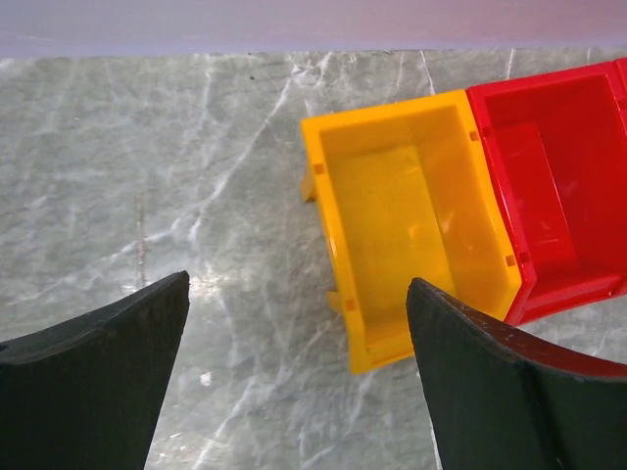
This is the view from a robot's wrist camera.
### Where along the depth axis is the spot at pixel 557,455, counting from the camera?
6 cm

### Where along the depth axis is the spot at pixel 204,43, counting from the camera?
32 cm

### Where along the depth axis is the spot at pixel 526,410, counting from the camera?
7 cm

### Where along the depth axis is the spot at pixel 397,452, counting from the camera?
31 cm

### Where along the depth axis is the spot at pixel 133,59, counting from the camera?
32 cm

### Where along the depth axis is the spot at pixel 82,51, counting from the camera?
31 cm

